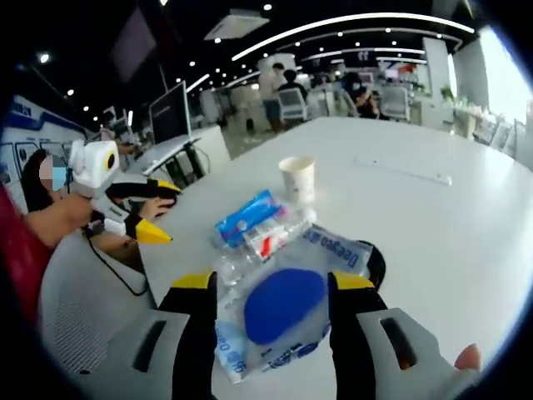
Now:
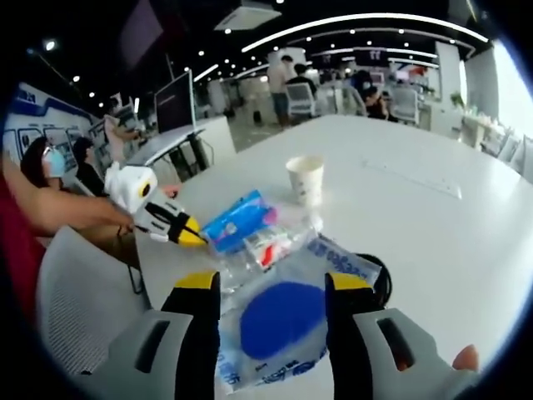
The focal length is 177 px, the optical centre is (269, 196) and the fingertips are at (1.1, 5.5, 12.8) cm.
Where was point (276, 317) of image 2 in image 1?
[278, 302]
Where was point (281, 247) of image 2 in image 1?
[278, 238]
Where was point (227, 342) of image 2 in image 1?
[233, 330]
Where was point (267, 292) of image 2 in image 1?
[268, 279]
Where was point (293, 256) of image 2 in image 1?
[290, 245]
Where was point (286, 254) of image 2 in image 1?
[283, 244]
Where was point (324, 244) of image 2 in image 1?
[318, 232]
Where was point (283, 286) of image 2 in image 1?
[283, 273]
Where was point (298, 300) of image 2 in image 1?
[297, 284]
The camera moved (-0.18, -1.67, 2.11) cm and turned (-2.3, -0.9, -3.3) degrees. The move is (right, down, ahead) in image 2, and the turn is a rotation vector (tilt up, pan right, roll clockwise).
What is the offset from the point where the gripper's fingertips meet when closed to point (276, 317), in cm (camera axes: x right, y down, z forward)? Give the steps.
In image 1: (278, 302)
Lens distortion: too large to triangulate
Estimated depth ≈ 16.0 cm
Right of the camera ≈ 0.7 cm
Down from the camera ≈ 13.1 cm
Offset = (right, down, depth) - fingertips = (0.7, 13.1, 16.0) - (1.1, 5.5, 12.8) = (-0.4, 7.6, 3.2) cm
Between the fingers? no
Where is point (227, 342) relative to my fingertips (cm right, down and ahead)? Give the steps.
In image 1: (233, 330)
Lens distortion: too large to triangulate
Estimated depth ≈ 15.0 cm
Right of the camera ≈ -4.9 cm
Down from the camera ≈ 16.9 cm
Offset = (right, down, depth) - fingertips = (-4.9, 16.9, 15.0) - (1.1, 5.5, 12.8) = (-6.0, 11.4, 2.2) cm
Between the fingers? no
